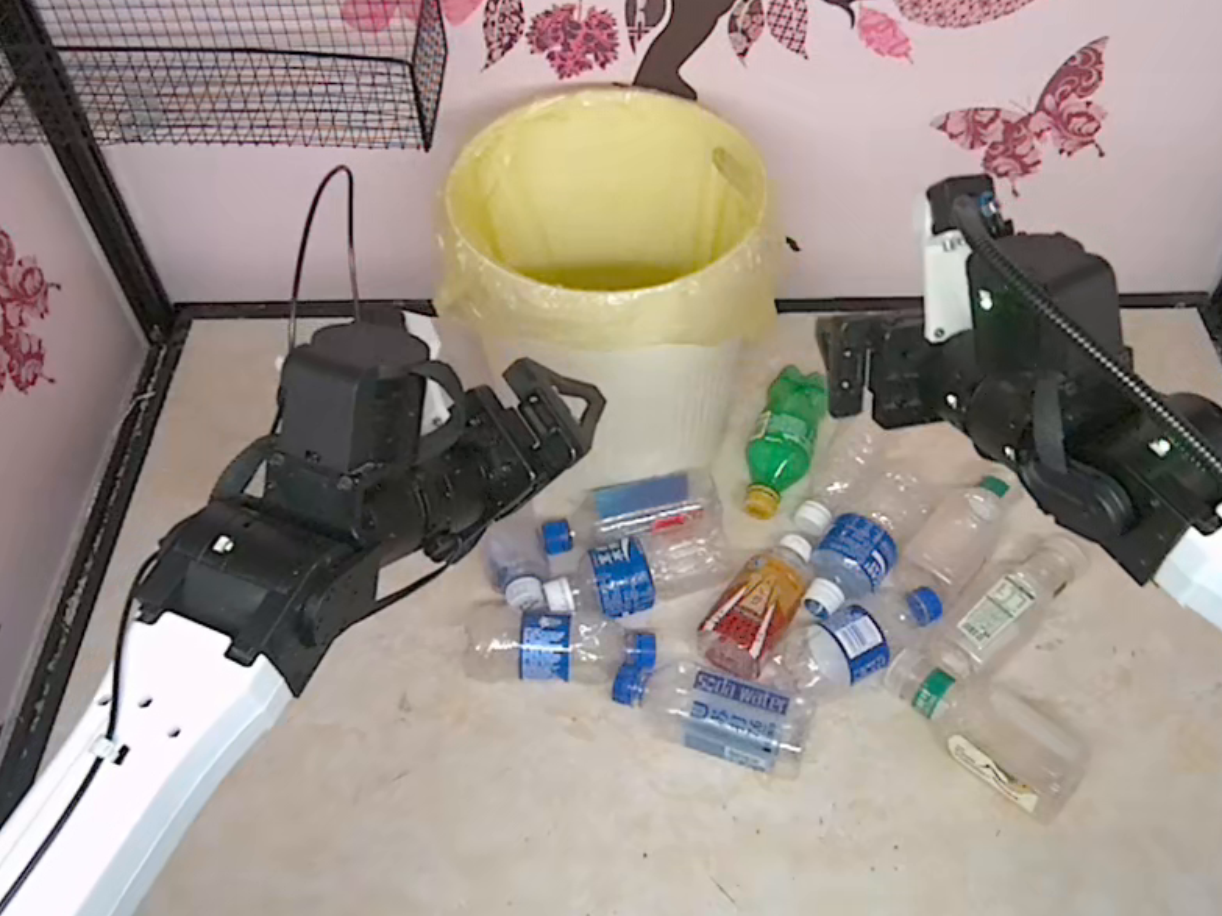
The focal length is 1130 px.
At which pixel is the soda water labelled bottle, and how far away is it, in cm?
(740, 721), 87.4 cm
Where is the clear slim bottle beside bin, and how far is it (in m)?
(515, 556), 1.012 m
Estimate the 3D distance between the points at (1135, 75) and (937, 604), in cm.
55.9
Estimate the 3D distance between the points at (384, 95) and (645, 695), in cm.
51.4
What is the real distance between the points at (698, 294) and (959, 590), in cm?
35.7
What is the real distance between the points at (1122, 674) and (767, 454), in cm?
35.7
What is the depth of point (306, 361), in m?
0.518
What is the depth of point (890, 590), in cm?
99.6
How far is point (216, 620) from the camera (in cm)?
47.6
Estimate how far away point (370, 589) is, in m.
0.535
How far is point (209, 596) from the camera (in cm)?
49.0
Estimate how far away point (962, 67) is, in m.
1.076
